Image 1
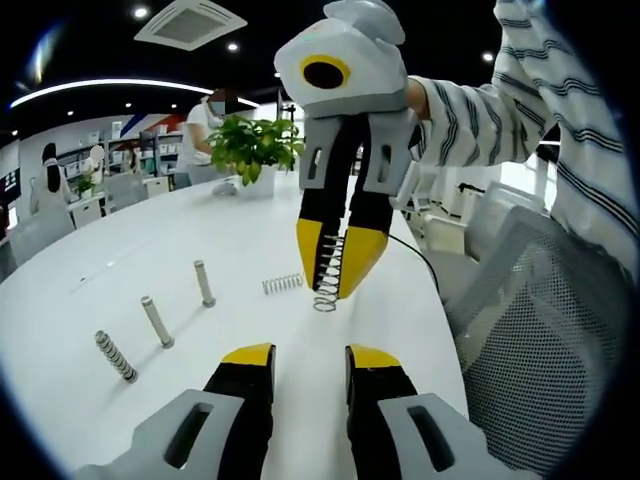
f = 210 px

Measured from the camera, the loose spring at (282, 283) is 11 in away.
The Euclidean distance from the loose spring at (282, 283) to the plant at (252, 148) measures 22 in.
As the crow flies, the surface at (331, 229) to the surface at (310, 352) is 5 in.
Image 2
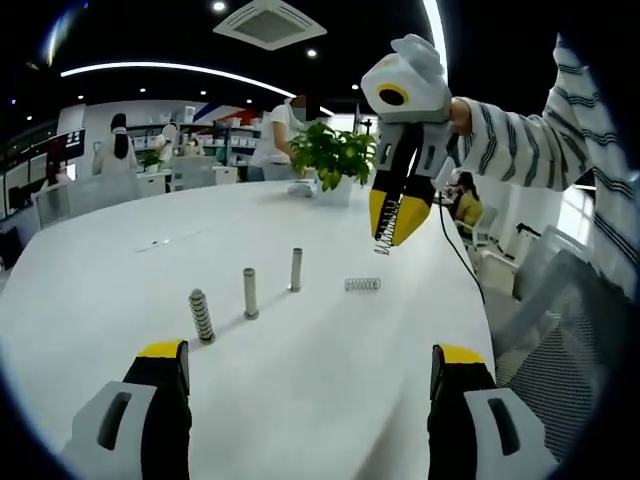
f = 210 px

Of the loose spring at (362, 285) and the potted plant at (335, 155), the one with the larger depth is the potted plant.
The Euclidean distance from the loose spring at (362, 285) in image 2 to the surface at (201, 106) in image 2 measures 266 in.
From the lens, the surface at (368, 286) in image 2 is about 12 in away.
